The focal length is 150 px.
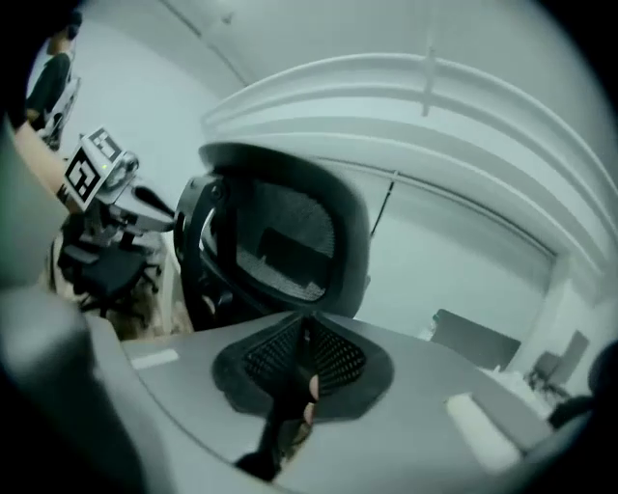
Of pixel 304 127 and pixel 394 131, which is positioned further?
pixel 304 127

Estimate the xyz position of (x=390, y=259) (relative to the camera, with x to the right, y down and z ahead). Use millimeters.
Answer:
(544, 94, 908)

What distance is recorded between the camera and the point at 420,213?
0.842 metres

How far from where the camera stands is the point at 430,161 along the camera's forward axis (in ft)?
2.254

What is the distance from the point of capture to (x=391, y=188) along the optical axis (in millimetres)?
936

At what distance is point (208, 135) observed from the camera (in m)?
1.574

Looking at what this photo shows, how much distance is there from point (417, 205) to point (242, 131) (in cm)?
199.8

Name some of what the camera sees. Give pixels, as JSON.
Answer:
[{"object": "headrest", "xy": [279, 231]}]

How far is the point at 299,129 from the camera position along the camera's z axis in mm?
1102

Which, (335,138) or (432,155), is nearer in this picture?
(432,155)

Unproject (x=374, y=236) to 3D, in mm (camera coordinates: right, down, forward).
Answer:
(448, -58, 967)

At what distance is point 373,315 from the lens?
0.914 metres

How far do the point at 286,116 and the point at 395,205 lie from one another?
119.2 cm

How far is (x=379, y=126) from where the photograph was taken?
760 millimetres

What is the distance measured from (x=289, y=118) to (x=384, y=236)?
1269 mm

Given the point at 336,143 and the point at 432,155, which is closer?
the point at 432,155

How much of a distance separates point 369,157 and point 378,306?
1068mm

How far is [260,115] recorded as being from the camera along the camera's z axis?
111.3 centimetres
